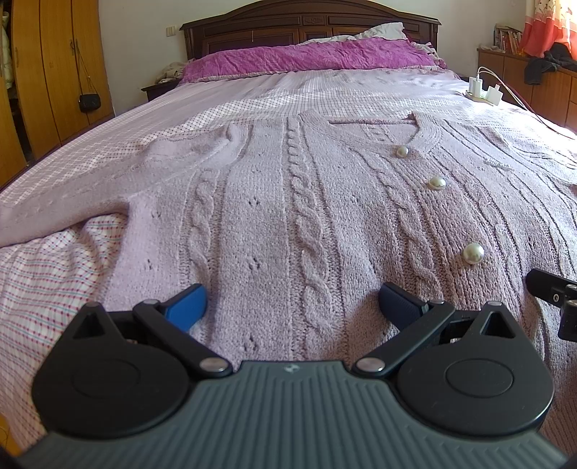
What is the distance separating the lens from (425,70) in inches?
55.30

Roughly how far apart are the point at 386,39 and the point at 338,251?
6.960 feet

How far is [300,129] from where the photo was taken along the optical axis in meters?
0.330

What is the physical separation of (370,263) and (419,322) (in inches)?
2.56

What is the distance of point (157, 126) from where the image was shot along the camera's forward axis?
48.1cm

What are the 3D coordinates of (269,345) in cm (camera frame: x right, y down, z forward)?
(-1.0, 5.5, 10.9)

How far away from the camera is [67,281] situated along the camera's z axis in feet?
0.430

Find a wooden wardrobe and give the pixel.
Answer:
[54, 72]

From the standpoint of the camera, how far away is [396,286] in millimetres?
119

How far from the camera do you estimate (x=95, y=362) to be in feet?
0.160

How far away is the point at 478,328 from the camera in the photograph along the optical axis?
65 millimetres

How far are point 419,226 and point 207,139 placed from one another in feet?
0.933

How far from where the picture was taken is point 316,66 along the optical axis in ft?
4.531

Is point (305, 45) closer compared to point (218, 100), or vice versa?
point (218, 100)

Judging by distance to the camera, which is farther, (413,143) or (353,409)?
(413,143)

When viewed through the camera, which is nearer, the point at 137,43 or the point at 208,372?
the point at 208,372

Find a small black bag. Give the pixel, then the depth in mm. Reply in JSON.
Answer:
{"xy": [89, 102], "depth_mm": 1730}

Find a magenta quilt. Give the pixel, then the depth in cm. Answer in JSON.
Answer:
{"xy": [307, 58], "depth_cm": 138.1}

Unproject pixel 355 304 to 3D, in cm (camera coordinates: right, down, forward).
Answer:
(3.1, 4.0, 12.4)

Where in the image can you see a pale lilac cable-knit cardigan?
[281,202]

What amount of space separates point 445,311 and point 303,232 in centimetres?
9.9
